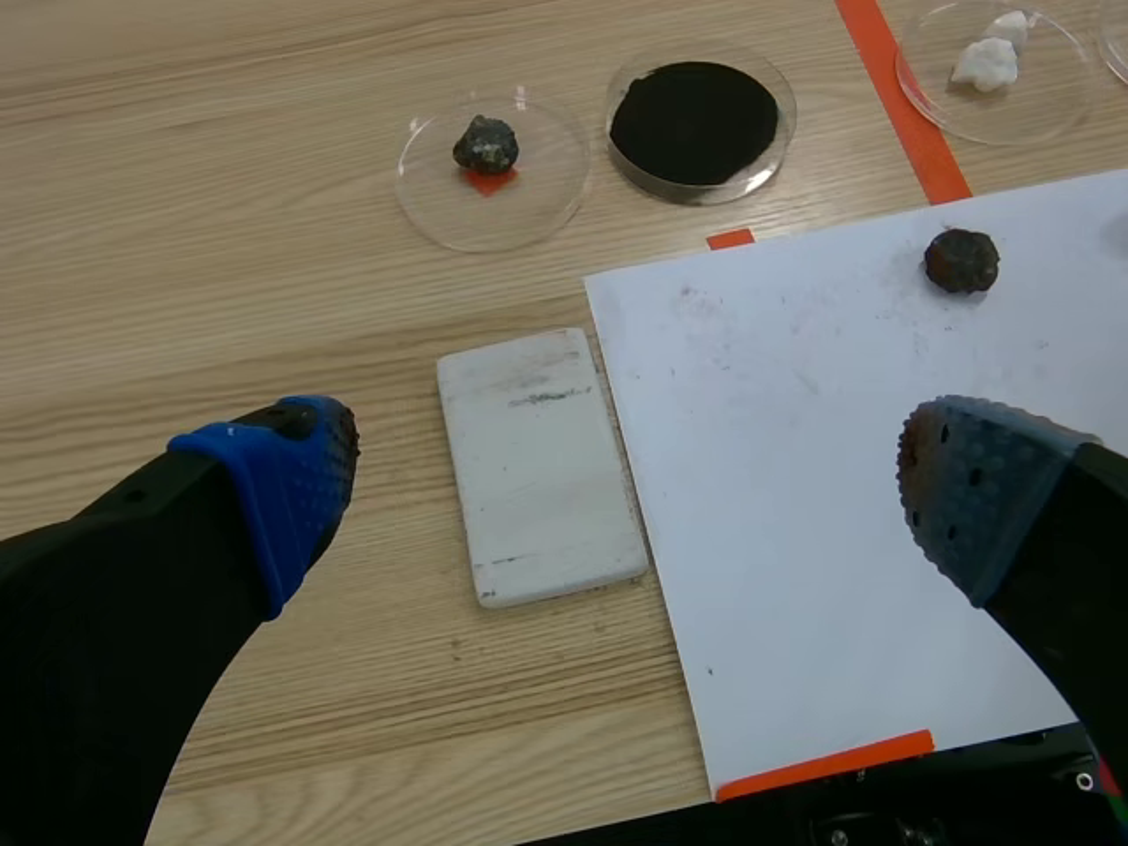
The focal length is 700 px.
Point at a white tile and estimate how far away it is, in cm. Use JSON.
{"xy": [538, 466], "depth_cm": 26.1}
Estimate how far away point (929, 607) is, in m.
0.247
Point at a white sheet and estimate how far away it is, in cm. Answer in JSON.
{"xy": [846, 443], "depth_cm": 27.0}
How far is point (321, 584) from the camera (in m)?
0.261
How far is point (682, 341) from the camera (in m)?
0.289
